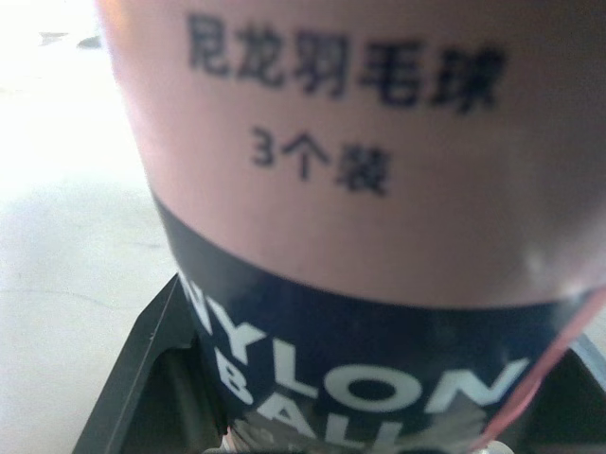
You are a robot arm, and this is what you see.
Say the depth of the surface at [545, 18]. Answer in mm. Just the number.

33

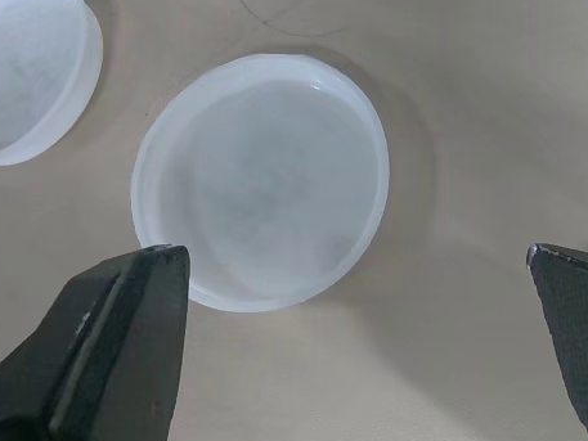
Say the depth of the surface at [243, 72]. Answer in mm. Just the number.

138

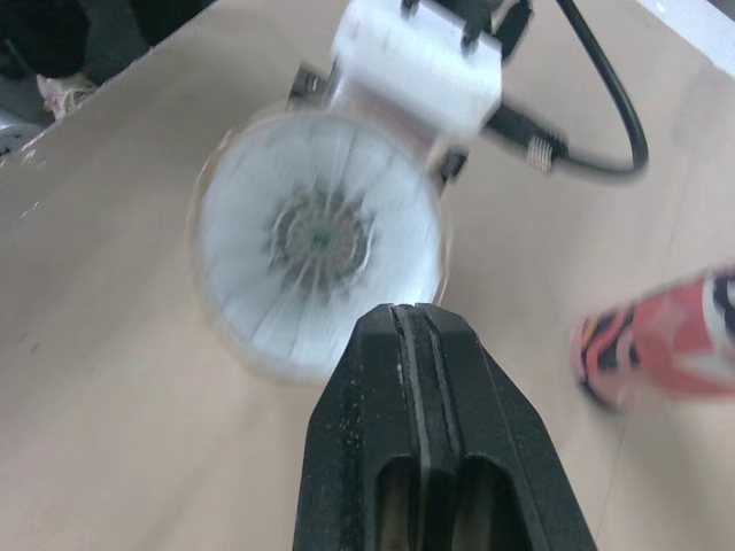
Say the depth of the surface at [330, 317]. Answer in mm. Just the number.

126

